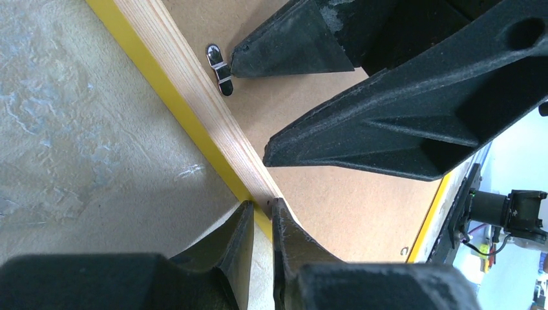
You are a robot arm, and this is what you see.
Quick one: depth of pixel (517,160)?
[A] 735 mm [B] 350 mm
A
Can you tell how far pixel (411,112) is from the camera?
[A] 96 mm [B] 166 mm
A
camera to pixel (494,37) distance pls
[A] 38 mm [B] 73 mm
B
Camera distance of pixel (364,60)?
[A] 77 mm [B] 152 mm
B
